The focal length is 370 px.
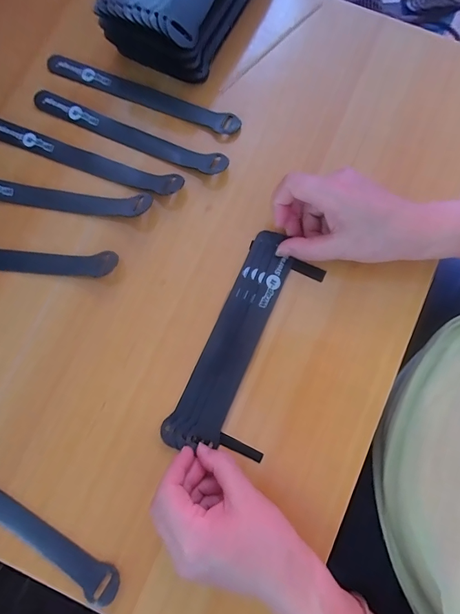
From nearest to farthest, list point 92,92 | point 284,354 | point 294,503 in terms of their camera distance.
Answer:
1. point 294,503
2. point 284,354
3. point 92,92

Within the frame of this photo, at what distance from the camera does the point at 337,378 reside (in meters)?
0.322

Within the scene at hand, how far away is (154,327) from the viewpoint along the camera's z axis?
32.1 cm

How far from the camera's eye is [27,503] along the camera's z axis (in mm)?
305

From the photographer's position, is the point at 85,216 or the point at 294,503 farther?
the point at 85,216

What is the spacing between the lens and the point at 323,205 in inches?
11.24

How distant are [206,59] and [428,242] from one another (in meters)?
0.269

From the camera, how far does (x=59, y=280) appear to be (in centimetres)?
34.0

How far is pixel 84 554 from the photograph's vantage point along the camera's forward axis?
296 millimetres

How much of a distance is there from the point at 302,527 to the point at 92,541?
6.58 inches

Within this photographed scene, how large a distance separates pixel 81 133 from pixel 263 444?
1.120 feet

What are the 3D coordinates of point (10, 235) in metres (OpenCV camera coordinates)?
(-0.207, -0.067, 0.351)

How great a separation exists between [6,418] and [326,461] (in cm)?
27.3

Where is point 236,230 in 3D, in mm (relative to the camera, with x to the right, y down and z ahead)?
(6, -70, 340)

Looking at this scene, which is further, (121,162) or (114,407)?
(121,162)

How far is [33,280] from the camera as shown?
1.125 feet

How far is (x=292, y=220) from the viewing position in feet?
1.050

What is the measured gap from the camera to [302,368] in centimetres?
32.6

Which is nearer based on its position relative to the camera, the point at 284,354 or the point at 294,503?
the point at 294,503

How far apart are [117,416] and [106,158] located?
24.3 cm

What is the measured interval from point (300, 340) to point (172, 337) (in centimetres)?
11.2

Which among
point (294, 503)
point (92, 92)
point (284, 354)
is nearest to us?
point (294, 503)

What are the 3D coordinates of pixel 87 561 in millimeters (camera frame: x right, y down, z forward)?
(-112, 201, 293)
